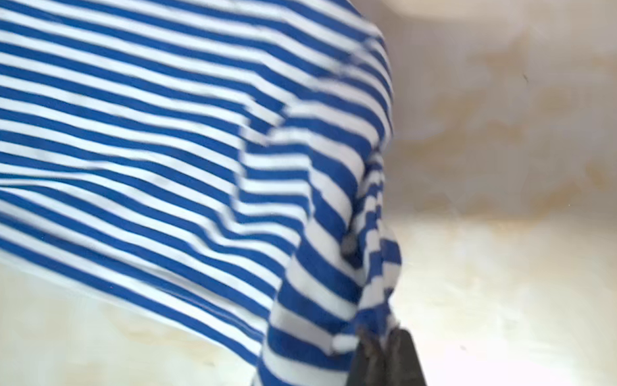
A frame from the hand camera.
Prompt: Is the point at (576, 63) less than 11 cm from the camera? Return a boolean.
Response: false

